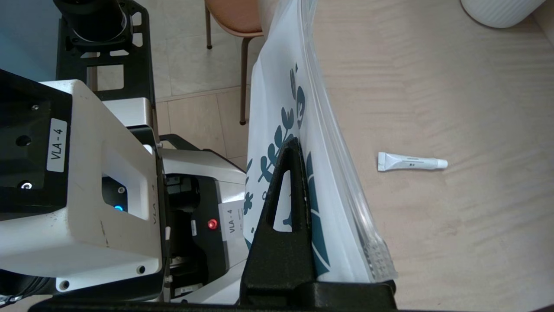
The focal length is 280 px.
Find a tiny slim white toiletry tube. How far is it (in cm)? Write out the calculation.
Position in the image: (391, 161)
Endpoints: (378, 161), (447, 161)
Span in pixels = 447 - 378 = 69 px
Actual span ~ 7.5 cm
Depth = focal length * actual span / span in pixels = 280 * 7.5 / 69 = 30.4 cm
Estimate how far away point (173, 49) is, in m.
1.268
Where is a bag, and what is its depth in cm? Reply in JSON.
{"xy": [283, 91], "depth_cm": 14.5}
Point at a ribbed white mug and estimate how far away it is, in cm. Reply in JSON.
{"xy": [499, 13], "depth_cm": 35.6}
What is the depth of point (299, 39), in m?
0.120
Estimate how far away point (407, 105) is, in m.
0.325
